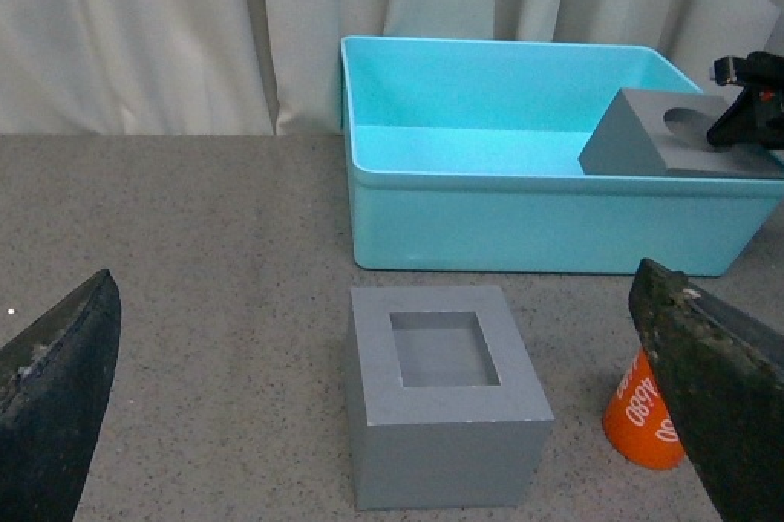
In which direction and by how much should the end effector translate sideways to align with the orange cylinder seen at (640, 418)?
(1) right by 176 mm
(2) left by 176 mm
1
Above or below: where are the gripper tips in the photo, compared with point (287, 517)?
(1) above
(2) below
1
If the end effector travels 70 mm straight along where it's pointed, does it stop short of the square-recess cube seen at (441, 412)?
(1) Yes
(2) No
1
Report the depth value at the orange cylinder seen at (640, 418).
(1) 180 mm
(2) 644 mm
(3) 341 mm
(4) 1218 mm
3
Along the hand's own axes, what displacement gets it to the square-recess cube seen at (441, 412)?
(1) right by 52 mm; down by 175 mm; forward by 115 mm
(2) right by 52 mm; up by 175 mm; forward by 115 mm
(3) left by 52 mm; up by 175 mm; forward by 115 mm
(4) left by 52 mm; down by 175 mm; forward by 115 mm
1
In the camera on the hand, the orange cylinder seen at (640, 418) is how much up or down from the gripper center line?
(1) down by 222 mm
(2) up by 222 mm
1
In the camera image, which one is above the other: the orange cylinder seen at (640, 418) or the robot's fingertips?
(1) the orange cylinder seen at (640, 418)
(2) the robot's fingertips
2
